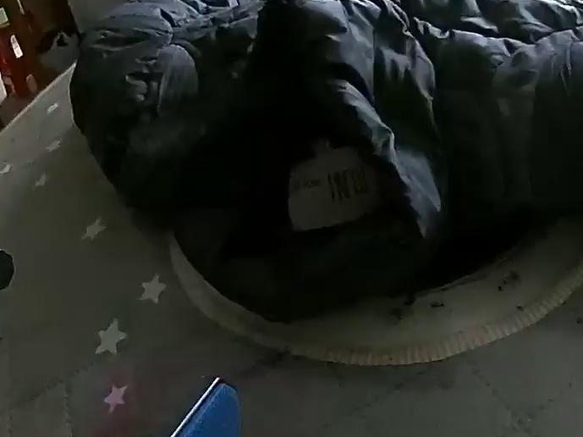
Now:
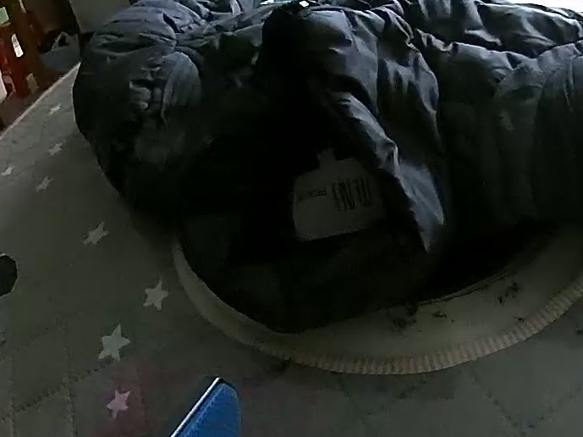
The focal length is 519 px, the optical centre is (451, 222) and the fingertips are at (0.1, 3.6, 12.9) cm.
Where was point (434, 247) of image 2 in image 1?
[431, 234]
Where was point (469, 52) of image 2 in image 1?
[465, 39]
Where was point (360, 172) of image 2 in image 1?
[356, 161]
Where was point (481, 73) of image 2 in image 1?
[478, 60]
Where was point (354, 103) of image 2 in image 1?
[350, 90]
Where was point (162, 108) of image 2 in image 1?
[157, 101]
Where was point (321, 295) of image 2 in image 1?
[317, 286]
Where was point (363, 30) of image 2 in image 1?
[359, 18]
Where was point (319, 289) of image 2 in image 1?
[315, 279]
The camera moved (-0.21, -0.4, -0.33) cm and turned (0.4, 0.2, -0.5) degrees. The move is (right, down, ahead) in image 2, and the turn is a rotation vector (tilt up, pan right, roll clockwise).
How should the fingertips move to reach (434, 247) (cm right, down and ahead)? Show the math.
In image 1: (431, 234)
Lens distortion: too large to triangulate
Estimated depth: about 22.1 cm
Right of the camera = (x - centre x) * depth / focal length = (434 - 451) * 22.1 / 519 = -0.7 cm
Down from the camera = (y - centre y) * depth / focal length = (247 - 222) * 22.1 / 519 = 1.1 cm
From the fingertips = (right, down, depth) - fingertips = (-0.7, 1.1, 22.1) - (0.1, 3.6, 12.9) = (-0.8, -2.5, 9.2) cm
Between the fingers? no
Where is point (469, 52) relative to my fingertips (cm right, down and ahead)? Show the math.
In image 1: (465, 39)
Lens distortion: small
Without the rotation = (465, 39) rotated by (-0.4, -0.2, 0.5) degrees = (465, 43)
Disparity in y = 43 - 52 = -9 px, too small to triangulate
Estimated depth: about 26.5 cm
Right of the camera: about 0.9 cm
Down from the camera: about -9.1 cm
From the fingertips = (right, down, depth) - fingertips = (0.9, -9.1, 26.5) - (0.1, 3.6, 12.9) = (0.8, -12.7, 13.6) cm
Between the fingers? no
